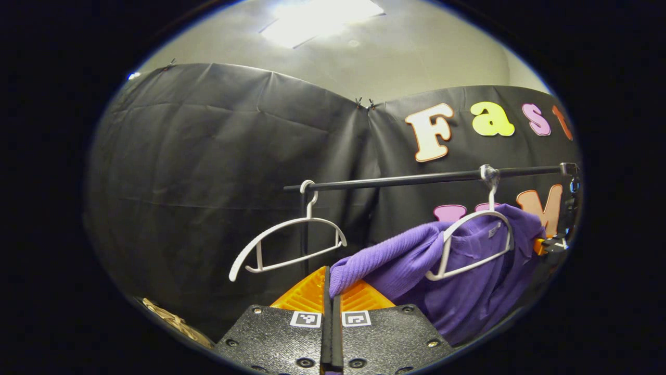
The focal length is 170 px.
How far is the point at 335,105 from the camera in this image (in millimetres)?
944

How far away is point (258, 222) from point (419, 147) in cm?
89.6

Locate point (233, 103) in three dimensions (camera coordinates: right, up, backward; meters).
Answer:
(-0.399, 0.401, -0.502)

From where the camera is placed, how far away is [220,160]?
17.57 inches

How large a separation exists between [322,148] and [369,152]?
0.414m

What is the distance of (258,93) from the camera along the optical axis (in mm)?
587

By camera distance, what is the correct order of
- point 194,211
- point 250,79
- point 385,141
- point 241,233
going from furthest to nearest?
1. point 385,141
2. point 250,79
3. point 241,233
4. point 194,211

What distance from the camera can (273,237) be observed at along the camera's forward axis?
0.525m

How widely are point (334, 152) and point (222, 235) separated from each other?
0.657 m

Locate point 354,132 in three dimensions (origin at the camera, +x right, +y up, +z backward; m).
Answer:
(0.148, 0.429, -1.009)

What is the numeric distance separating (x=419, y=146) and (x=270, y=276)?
102.0 centimetres

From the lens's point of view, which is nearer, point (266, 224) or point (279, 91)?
point (266, 224)

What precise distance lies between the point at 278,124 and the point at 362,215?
651 mm

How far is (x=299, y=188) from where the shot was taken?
1.196 feet

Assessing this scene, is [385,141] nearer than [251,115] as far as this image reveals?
No

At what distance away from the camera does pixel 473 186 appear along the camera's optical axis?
1.757ft

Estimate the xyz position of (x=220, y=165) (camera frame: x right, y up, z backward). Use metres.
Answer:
(-0.356, 0.090, -0.443)

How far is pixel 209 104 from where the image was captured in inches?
16.95

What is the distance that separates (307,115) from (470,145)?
32.67 inches

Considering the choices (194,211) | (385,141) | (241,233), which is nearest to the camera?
(194,211)

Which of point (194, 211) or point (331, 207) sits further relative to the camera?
point (331, 207)

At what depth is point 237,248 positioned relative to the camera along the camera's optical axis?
43.1cm

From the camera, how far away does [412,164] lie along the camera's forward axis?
84.5 centimetres
